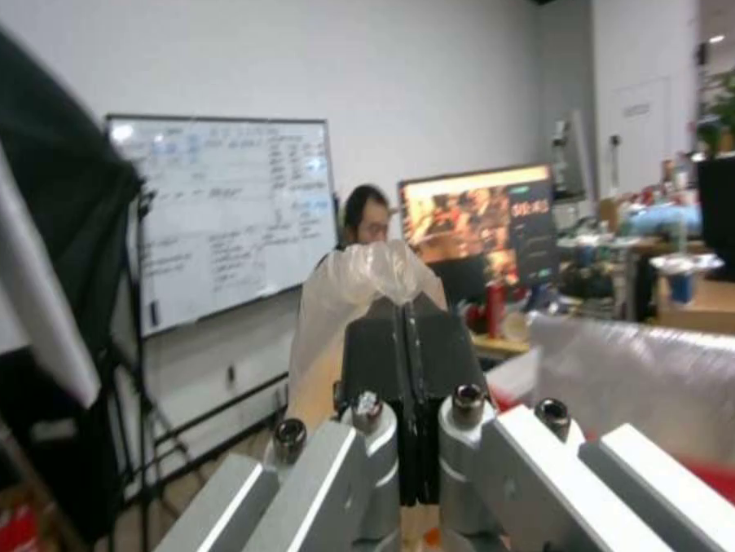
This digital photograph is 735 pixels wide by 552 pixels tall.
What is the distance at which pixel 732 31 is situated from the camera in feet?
14.76

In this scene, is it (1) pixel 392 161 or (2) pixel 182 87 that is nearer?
(2) pixel 182 87

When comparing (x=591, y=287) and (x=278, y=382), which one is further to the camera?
(x=278, y=382)

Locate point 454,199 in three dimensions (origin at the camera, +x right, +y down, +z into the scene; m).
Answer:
(0.329, -0.218, 1.505)

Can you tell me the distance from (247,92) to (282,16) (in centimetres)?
53.4

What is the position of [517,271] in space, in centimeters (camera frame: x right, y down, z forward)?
(57.6, -1.2, 151.8)

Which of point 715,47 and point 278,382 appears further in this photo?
point 715,47

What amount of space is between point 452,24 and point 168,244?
3.49 m

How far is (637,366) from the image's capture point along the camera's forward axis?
0.41 metres

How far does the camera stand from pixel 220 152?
2370 millimetres

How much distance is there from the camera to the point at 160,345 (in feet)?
7.62

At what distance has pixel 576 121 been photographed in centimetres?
564.4

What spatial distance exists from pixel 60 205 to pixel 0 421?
4.881 ft

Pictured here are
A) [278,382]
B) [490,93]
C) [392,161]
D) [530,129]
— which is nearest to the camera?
[278,382]

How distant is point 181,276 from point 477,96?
3725 millimetres

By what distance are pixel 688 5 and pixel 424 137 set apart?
3654 mm

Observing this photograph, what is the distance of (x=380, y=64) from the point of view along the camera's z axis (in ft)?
11.42

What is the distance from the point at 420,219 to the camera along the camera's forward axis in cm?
148.2

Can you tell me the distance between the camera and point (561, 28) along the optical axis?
5.63 meters

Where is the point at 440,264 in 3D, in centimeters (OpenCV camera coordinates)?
(27.2, -3.2, 148.2)

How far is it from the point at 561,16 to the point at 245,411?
5.79m

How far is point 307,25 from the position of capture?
2.92 metres

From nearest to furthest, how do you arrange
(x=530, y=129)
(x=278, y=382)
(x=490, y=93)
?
(x=278, y=382), (x=490, y=93), (x=530, y=129)
